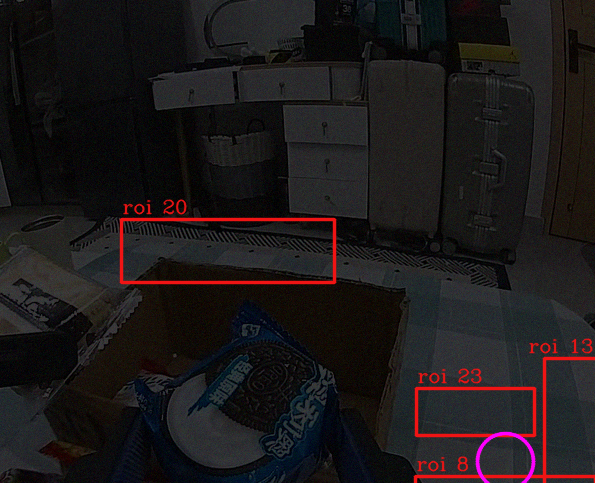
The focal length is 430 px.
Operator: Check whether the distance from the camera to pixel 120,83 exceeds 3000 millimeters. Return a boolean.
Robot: false
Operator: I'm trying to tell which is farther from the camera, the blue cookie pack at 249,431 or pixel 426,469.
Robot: pixel 426,469
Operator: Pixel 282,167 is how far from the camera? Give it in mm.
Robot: about 2217 millimeters
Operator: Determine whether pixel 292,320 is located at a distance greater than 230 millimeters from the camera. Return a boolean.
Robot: true
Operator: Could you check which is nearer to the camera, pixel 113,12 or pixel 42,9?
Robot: pixel 113,12
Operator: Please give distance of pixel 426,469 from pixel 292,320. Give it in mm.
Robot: about 158 millimeters
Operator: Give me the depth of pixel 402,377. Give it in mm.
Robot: about 378 millimeters
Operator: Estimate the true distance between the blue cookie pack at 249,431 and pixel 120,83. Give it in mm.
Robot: about 2345 millimeters
